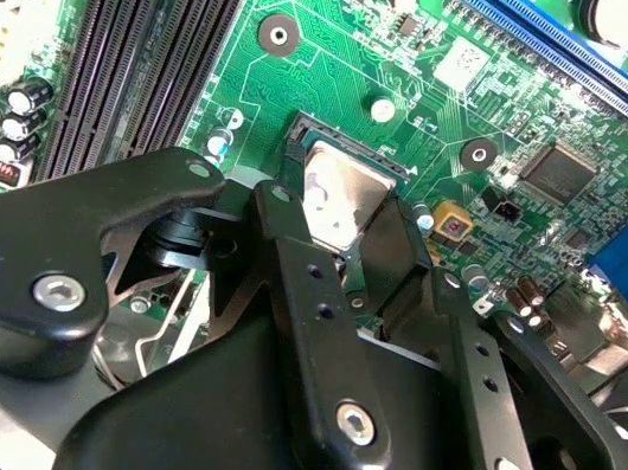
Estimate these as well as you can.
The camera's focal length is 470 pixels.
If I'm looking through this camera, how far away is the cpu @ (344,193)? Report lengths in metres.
0.155 m

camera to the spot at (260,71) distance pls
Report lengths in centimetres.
14.0 cm

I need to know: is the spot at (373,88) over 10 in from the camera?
no

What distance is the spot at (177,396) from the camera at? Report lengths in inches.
2.5 in

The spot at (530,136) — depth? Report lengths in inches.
5.9 in

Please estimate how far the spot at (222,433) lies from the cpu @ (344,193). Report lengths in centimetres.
10.4 cm

